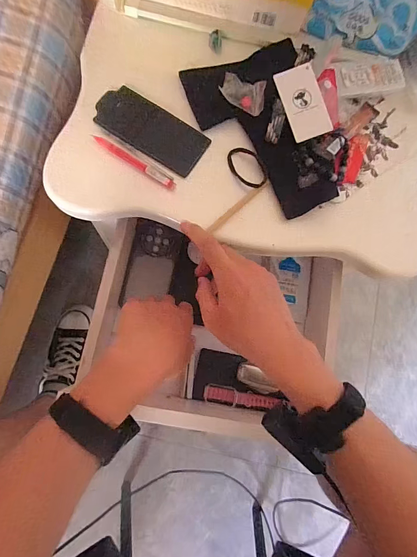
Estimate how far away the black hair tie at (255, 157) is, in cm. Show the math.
Edge pixels: (235, 147), (257, 188)
Actual size: about 6.0 cm
Size in pixels = sqrt((257 - 235)^2 + (188 - 147)^2) = 47 px
Focal length: about 310 px
Depth = focal length * actual size / size in pixels = 310 * 6.0 / 47 = 39.6 cm
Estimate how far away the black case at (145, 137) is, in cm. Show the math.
Edge pixels: (99, 99), (199, 160)
Actual size: about 15.1 cm
Size in pixels = sqrt((199 - 99)^2 + (160 - 99)^2) = 117 px
Depth = focal length * actual size / size in pixels = 310 * 15.1 / 117 = 40.0 cm
